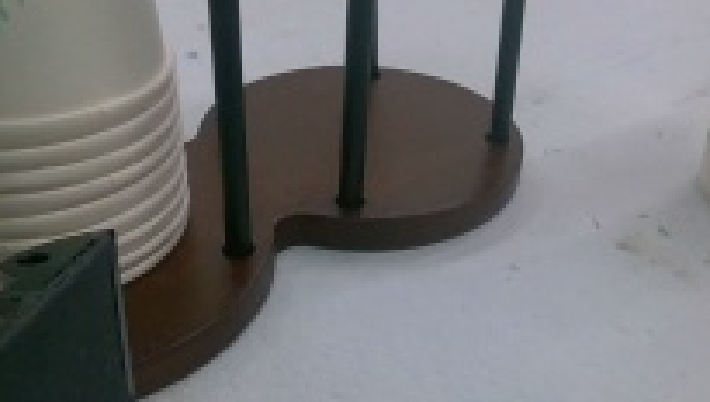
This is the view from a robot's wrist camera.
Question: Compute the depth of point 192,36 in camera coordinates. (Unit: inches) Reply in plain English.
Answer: About 13.9 inches.

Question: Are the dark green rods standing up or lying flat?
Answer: Standing upright

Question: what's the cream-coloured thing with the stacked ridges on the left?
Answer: Looks like a stack of cups or a ribbed pot

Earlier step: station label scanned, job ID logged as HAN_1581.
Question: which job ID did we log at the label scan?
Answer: HAN_1581

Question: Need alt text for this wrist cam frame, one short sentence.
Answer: A curvy brown wooden base with dark upright rods stands on a white surface beside a ribbed cream container.

